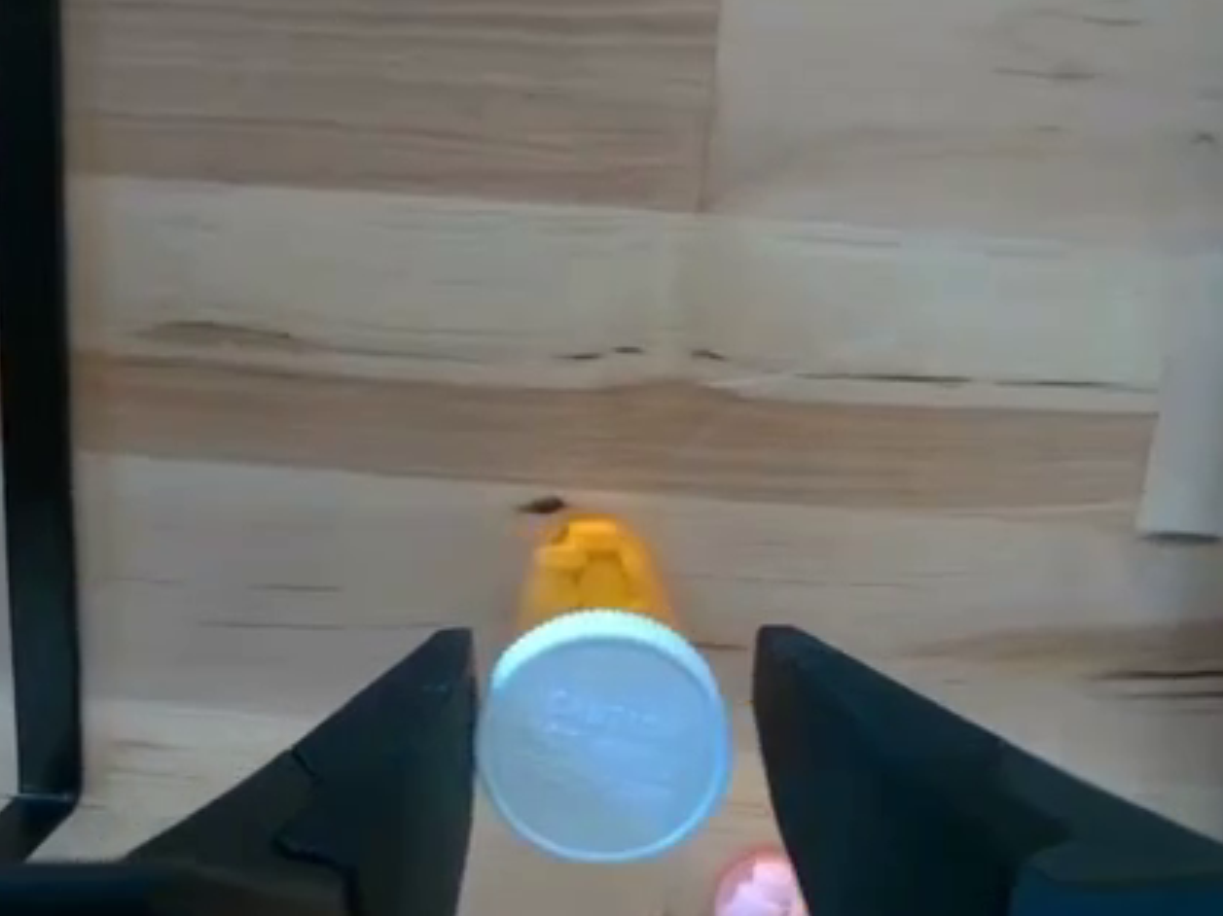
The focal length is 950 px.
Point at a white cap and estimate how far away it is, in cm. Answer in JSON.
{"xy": [602, 730], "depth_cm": 9.5}
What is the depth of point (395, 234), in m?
0.148
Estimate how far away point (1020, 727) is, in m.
0.161
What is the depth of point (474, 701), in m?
0.093
